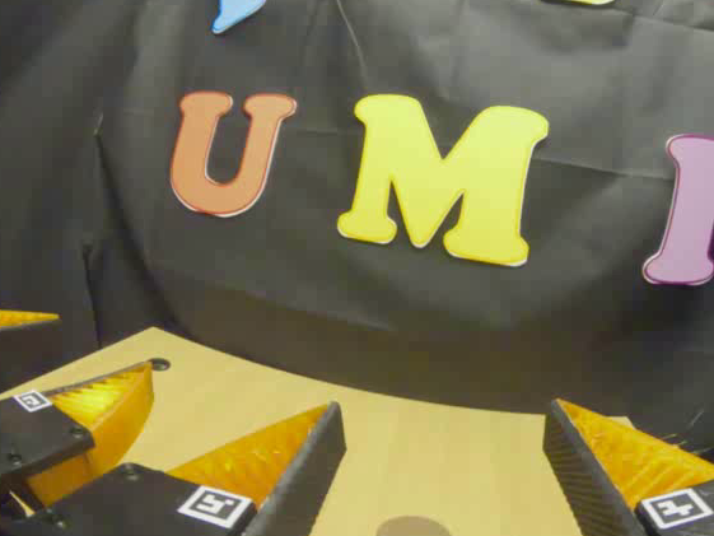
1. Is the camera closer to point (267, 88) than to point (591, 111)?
no
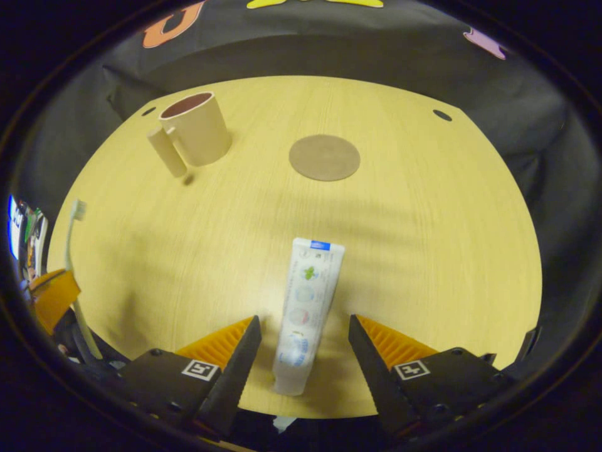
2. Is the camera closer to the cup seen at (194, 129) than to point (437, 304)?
no
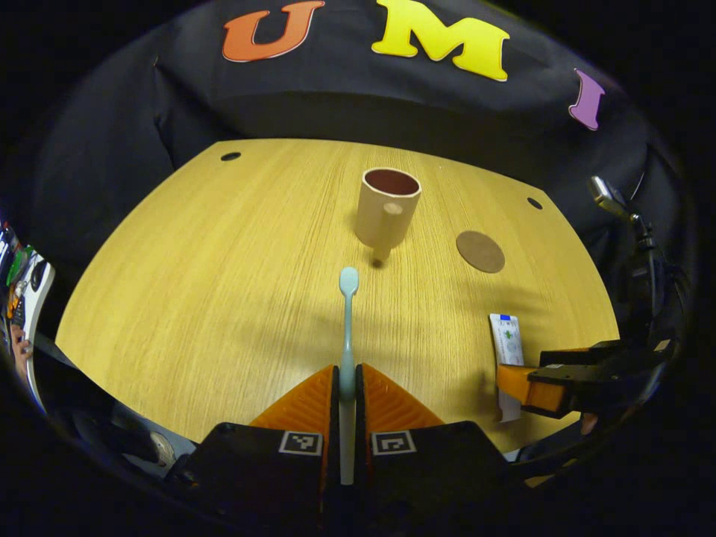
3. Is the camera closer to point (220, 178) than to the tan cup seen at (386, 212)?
no
